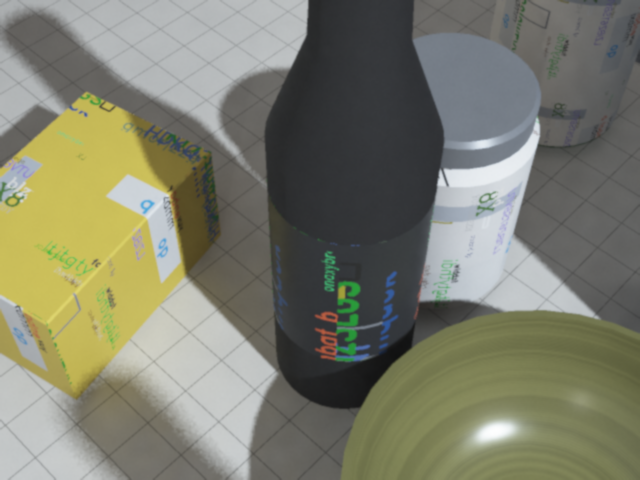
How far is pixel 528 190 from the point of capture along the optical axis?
486 mm

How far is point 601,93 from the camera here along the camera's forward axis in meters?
0.472

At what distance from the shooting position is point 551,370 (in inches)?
15.33

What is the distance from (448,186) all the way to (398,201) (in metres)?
0.067

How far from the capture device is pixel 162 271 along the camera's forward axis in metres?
0.428

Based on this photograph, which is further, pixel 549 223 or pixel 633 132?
pixel 633 132

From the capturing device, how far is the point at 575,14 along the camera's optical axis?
0.432m

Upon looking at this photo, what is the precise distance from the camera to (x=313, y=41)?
0.278 meters

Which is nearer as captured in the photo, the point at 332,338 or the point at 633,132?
the point at 332,338

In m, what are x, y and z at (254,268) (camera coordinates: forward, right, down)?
(0.455, -0.031, 0.014)

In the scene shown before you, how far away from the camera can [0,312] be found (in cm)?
38.3

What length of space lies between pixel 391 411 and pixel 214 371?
0.091m

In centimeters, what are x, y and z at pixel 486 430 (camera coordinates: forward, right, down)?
(39.2, 6.8, 7.8)

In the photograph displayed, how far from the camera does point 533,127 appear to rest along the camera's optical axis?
1.221ft

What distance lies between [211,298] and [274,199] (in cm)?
13.0

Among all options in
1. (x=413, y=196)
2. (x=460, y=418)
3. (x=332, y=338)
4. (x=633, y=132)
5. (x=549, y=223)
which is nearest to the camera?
(x=413, y=196)

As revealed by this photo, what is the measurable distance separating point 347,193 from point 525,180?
0.392ft

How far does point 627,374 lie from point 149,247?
0.203 m

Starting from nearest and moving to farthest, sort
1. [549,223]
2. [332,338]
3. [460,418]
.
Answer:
[332,338] < [460,418] < [549,223]

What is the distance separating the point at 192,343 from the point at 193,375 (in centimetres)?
1.6

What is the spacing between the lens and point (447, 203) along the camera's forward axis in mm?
375

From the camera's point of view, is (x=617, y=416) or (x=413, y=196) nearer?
(x=413, y=196)

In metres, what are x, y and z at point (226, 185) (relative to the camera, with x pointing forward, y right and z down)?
(0.486, -0.048, -0.028)
